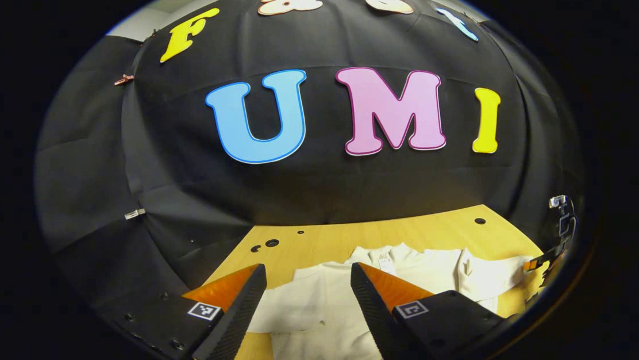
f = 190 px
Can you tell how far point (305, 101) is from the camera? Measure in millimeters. 493
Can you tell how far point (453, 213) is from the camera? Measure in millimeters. 640
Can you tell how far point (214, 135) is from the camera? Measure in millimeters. 536
